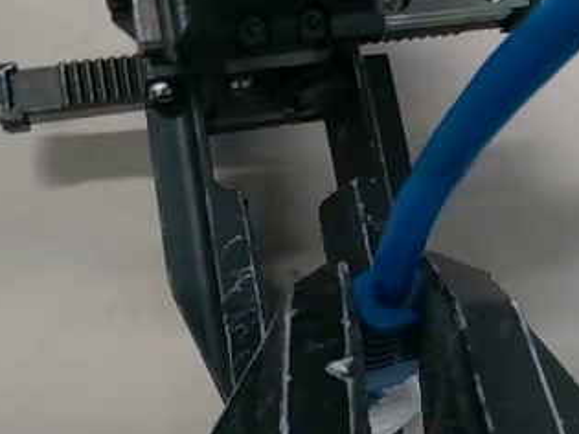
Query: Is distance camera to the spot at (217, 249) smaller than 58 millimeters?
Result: No
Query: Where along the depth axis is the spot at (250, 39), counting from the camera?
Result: 117 millimeters
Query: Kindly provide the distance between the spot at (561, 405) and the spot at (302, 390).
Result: 24 millimeters
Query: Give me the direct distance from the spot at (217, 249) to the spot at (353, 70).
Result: 42 millimeters
